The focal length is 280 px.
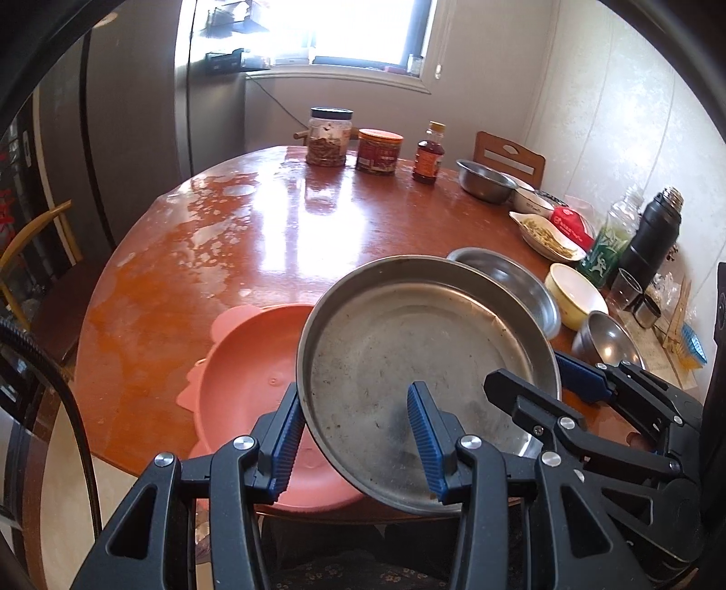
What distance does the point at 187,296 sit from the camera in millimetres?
251

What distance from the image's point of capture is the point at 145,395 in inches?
6.77

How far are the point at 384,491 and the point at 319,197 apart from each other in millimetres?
448

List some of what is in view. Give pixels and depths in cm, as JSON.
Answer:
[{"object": "pink plate", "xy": [254, 358], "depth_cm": 19.9}]

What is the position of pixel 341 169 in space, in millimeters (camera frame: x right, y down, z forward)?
(-44, -335, 570)

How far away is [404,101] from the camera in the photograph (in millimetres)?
1080

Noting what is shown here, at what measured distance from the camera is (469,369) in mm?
148

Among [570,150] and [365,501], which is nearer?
[365,501]

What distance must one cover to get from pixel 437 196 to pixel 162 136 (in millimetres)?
857

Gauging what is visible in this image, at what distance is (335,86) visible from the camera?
3.316 ft

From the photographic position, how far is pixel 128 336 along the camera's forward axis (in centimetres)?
20.4

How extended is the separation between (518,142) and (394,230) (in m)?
1.47

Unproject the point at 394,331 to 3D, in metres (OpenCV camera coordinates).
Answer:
(0.019, 0.008, 0.154)

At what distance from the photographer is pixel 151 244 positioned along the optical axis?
301 mm

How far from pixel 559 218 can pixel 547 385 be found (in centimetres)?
56.7

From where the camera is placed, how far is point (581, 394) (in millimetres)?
122

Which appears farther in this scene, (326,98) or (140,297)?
(326,98)

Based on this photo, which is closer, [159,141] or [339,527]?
[339,527]
